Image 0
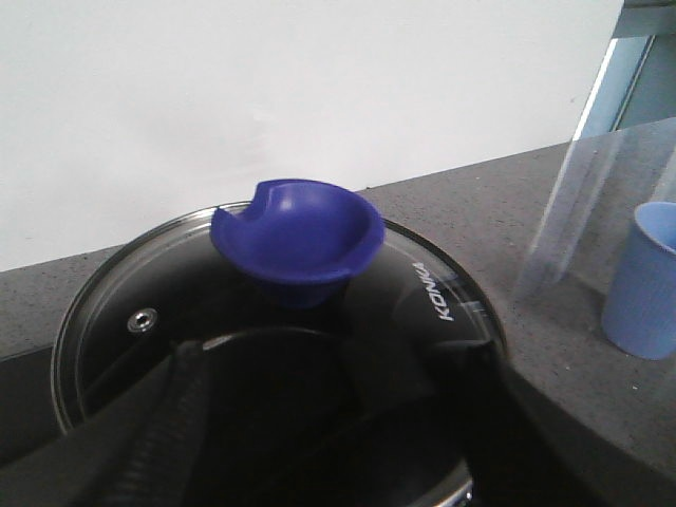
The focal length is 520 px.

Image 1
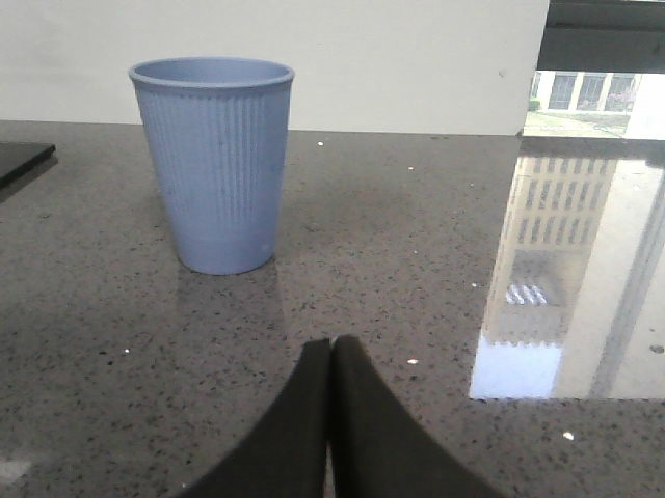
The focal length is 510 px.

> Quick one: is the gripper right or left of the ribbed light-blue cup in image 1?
Right
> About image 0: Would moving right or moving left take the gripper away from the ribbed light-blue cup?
Left
